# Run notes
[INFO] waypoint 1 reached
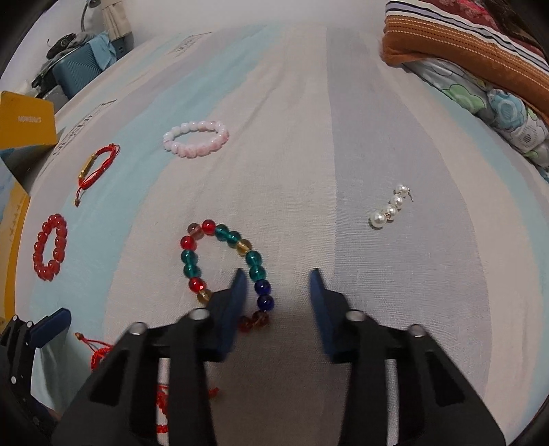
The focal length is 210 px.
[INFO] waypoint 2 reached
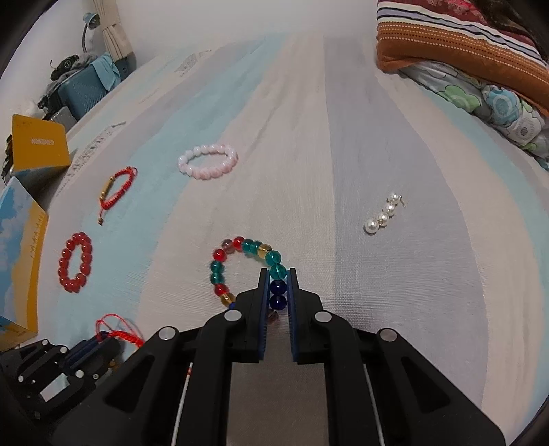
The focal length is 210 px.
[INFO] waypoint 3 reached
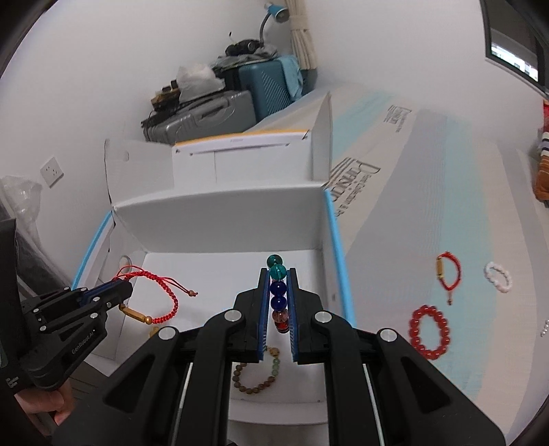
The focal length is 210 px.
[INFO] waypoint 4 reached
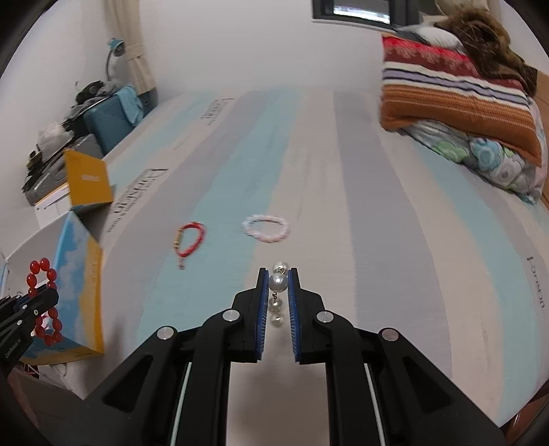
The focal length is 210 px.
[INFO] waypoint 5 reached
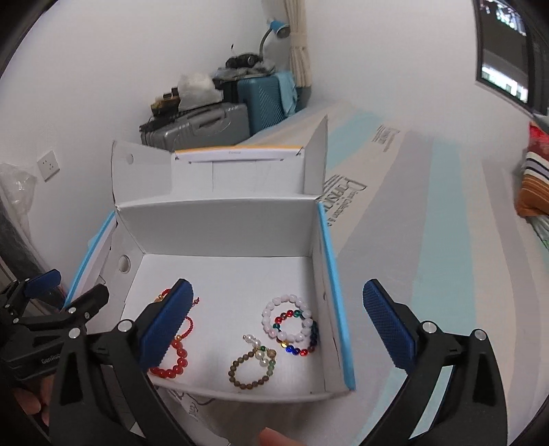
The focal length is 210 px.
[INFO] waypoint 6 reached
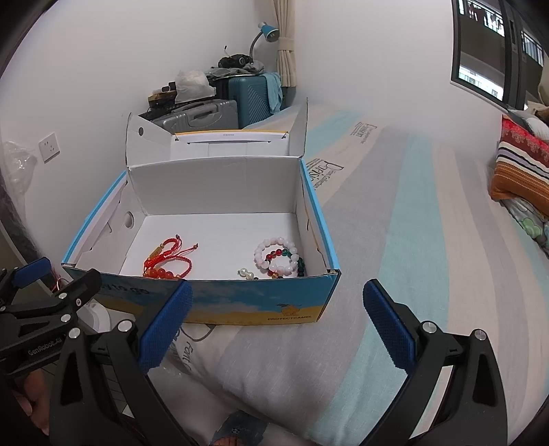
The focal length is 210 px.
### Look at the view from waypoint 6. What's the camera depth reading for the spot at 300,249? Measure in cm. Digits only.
34.8

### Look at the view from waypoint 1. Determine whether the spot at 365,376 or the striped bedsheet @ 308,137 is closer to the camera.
spot at 365,376

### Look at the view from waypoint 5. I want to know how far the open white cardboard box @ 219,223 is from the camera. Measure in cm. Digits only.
30.6

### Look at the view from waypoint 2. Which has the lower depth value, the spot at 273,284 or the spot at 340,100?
spot at 273,284

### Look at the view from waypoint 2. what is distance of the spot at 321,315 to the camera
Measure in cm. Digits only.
7.9

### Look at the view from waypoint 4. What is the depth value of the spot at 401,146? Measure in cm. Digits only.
58.9

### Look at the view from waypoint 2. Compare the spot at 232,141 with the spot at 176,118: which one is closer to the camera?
spot at 232,141

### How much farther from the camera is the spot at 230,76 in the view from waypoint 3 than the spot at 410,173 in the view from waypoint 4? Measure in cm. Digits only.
31.3

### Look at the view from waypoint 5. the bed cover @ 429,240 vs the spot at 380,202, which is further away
spot at 380,202

